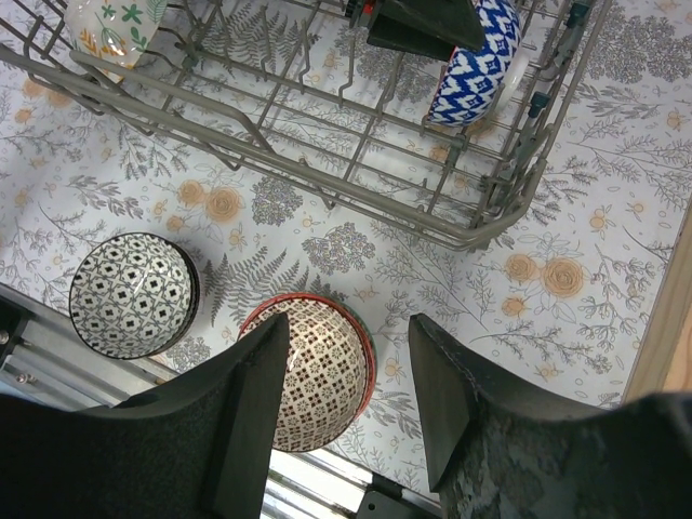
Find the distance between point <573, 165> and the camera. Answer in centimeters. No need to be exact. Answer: 43 centimeters or so.
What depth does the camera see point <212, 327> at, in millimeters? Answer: Maybe 442 millimeters.
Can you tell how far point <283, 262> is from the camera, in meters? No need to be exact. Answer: The depth is 0.44 meters.
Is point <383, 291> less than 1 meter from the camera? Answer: yes
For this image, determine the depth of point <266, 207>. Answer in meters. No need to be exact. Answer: I'd say 0.46 meters.
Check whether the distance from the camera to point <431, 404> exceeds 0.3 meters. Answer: no
